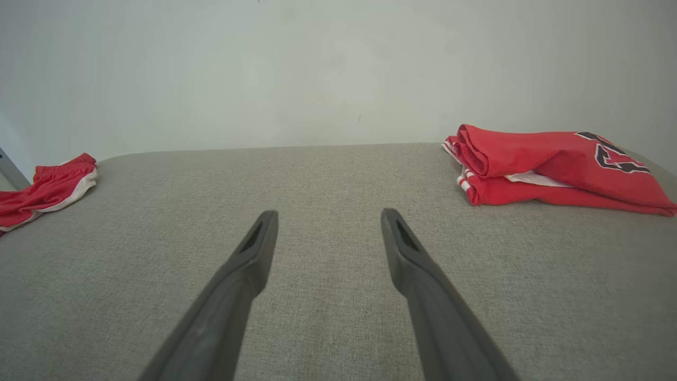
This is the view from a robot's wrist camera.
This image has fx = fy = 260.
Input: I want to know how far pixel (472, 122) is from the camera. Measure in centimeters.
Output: 53.2 centimeters.
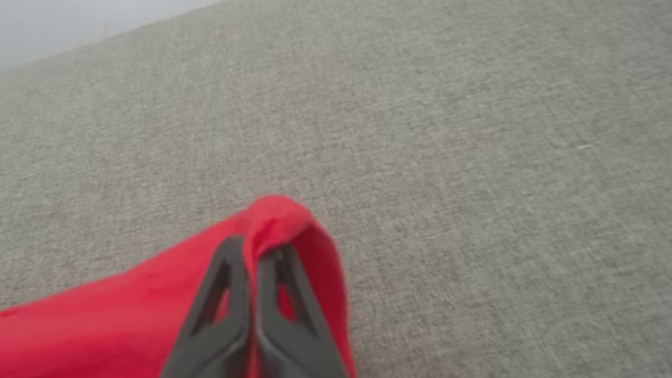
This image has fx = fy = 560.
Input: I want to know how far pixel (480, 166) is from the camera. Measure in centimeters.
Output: 17.3 centimeters.
